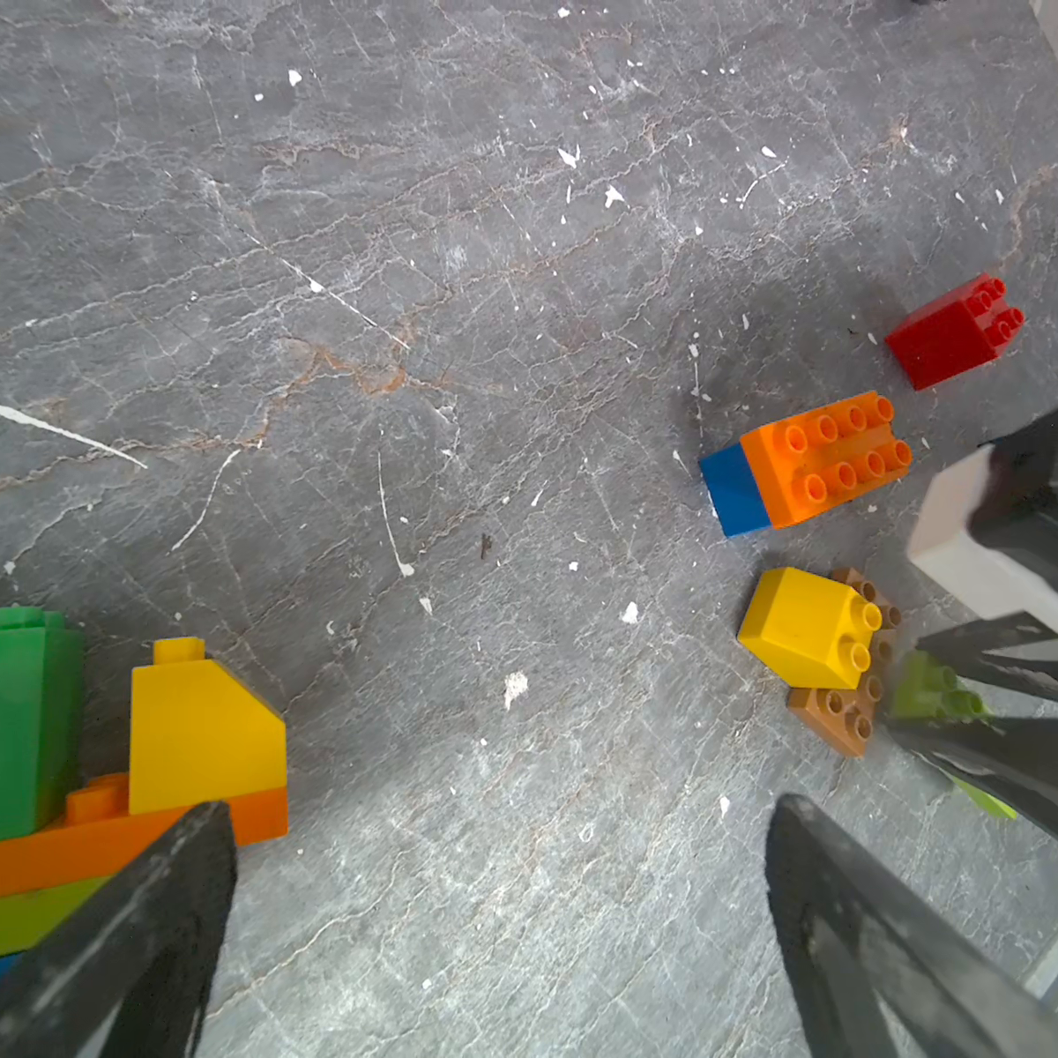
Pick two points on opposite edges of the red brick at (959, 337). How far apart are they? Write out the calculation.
Actual span ~ 3.5 cm
Opposite edges: (938, 299), (976, 367)
Span in the image = sqrt((976 - 938)**2 + (367 - 299)**2) = 78 px
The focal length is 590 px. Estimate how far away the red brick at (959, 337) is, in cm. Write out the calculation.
Distance from the camera = focal length * actual span / span in the image = 590 * 3.5 / 78 = 26.5 cm
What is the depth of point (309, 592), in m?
0.17
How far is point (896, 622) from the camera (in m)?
0.25
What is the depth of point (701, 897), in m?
0.20
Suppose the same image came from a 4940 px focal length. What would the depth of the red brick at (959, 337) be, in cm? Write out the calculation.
Distance from the camera = focal length * actual span / span in the image = 4940 * 3.5 / 78 = 221.7 cm
